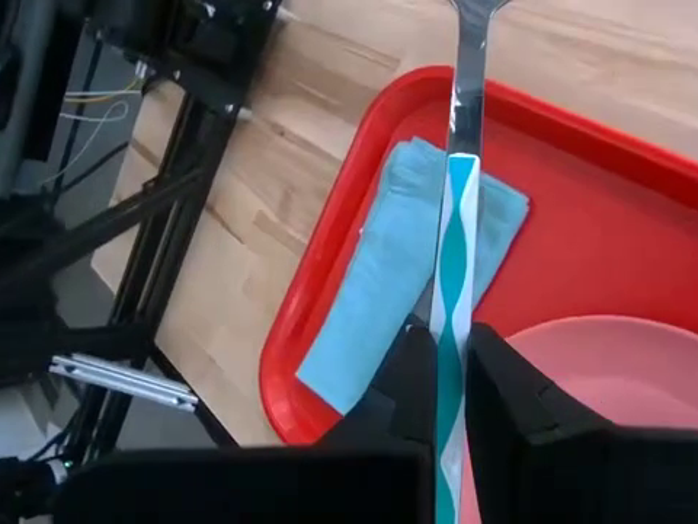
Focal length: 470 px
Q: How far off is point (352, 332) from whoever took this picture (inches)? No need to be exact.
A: Roughly 16 inches.
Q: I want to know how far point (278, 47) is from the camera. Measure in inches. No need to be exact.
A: Roughly 19 inches.
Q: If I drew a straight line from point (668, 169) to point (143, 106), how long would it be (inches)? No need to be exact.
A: The distance is about 24 inches.
